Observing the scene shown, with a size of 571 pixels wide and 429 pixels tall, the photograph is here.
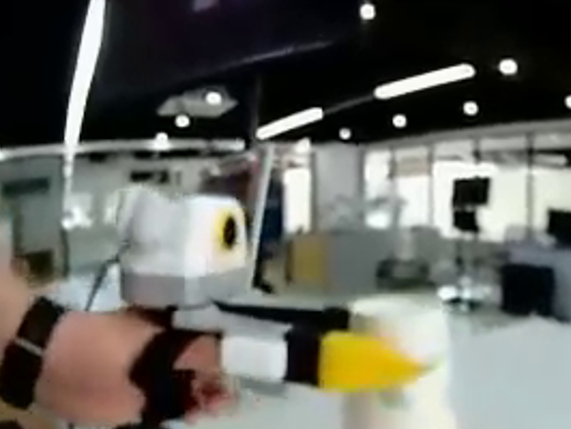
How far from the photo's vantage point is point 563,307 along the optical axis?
3.44 meters

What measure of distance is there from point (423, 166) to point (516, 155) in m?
1.21

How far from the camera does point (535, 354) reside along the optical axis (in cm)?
81.9

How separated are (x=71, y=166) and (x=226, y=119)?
7.005 feet

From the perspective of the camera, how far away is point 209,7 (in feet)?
2.38

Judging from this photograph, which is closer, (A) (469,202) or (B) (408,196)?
(A) (469,202)

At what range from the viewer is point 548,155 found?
497.4cm

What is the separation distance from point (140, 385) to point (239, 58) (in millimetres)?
575

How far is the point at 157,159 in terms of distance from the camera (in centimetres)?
580.7

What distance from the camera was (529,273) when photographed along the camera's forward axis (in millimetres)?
3876

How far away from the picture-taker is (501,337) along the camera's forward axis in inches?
38.11

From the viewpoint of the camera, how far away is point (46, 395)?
0.750ft

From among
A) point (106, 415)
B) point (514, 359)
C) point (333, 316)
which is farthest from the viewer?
point (514, 359)

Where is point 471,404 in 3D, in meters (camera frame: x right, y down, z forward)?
(0.280, 0.281, 0.603)

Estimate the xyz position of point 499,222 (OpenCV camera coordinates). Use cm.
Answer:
(268.2, 1.1, 534.9)

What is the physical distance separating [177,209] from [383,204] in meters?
5.66

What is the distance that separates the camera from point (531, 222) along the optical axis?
16.754 ft

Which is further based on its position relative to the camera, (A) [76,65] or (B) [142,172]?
(B) [142,172]

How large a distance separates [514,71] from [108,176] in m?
4.80

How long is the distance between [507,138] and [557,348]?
5.12 m

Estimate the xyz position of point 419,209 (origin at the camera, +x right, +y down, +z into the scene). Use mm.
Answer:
(1703, -100, 5680)

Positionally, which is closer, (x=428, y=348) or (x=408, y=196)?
(x=428, y=348)

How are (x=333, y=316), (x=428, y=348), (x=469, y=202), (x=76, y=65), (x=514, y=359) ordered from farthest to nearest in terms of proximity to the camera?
(x=469, y=202) → (x=76, y=65) → (x=514, y=359) → (x=333, y=316) → (x=428, y=348)
